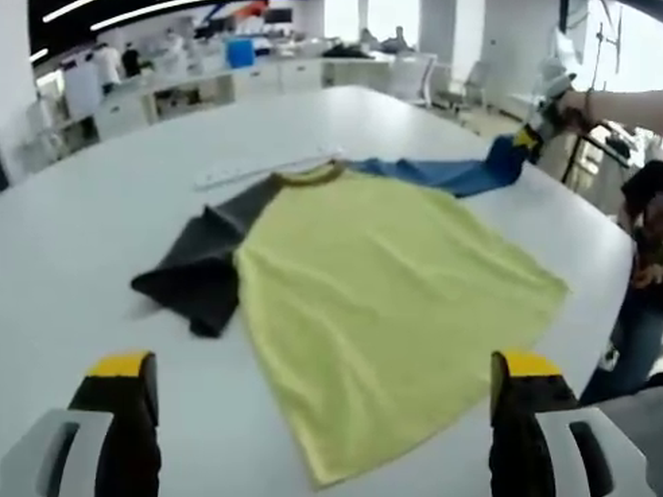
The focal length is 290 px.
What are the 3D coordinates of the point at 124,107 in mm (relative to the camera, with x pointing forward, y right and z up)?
(1526, -1544, 1040)

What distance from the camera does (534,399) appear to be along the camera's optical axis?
0.07m

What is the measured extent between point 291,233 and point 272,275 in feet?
0.24

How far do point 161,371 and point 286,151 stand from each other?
1.546 feet

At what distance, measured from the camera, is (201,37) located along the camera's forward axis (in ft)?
14.19

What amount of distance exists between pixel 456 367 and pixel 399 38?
191.33 inches

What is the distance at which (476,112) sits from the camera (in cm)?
373.5

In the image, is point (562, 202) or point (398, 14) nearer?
point (562, 202)

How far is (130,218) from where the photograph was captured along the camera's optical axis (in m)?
0.39

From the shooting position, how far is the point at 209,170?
502 millimetres

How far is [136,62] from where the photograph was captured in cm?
389.4

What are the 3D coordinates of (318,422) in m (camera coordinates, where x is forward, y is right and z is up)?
(0.197, -0.009, -0.138)

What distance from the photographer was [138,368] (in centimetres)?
7.9

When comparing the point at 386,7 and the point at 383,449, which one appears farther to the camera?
the point at 386,7

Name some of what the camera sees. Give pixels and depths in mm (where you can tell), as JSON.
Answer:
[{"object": "dark grey sleeve", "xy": [197, 271], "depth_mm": 284}, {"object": "long blue sleeve", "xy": [439, 171], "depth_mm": 499}, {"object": "thin white strip", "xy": [264, 170], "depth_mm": 494}, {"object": "white table", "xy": [42, 282]}]

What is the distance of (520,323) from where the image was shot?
0.846 ft

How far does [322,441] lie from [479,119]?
14.428 feet
